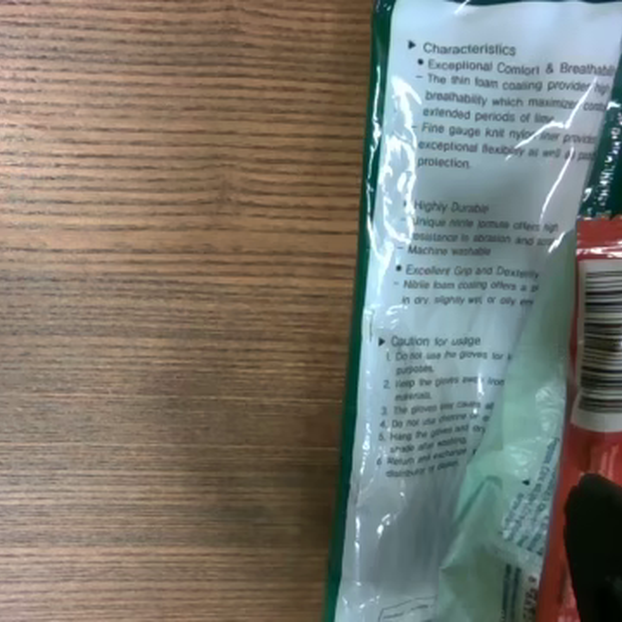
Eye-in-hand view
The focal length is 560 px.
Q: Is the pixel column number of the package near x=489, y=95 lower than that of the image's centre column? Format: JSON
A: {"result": "no"}
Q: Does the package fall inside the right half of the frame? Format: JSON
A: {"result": "yes"}
